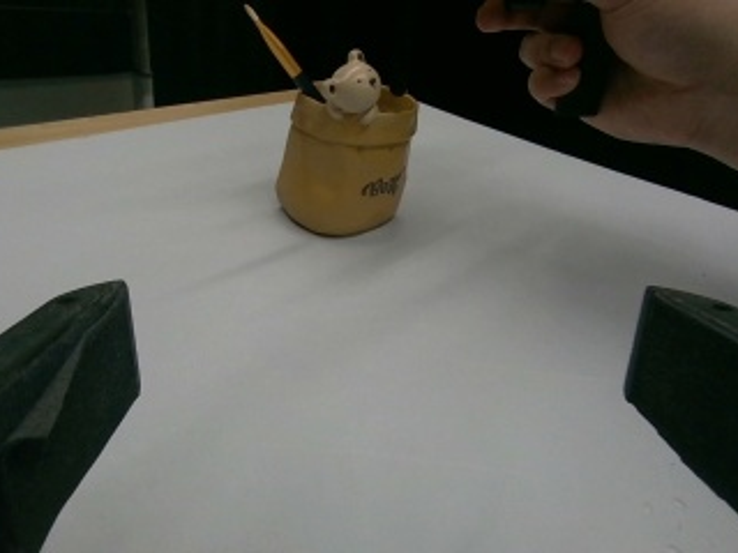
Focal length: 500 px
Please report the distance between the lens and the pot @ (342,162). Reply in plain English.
Roughly 0.288 metres from the viewpoint.
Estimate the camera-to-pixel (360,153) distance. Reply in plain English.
The depth is 0.287 metres.
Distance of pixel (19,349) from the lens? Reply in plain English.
Maybe 0.059 metres.
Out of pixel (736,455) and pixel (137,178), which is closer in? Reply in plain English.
The closer one is pixel (736,455).
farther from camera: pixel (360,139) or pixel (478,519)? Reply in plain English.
My answer is pixel (360,139).
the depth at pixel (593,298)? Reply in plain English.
Pixel (593,298) sits about 0.312 metres away.
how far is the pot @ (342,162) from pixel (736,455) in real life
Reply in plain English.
That's roughly 0.242 metres.
